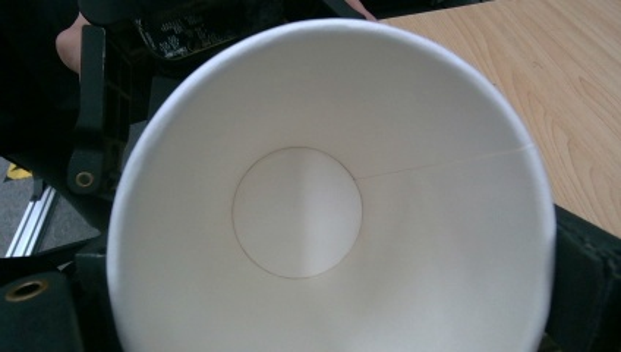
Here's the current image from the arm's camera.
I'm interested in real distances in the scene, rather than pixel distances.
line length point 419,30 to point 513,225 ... 378 mm
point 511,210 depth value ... 67 mm
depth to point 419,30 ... 383 mm
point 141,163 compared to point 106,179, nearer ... point 141,163
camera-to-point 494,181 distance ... 68 mm
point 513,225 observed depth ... 67 mm
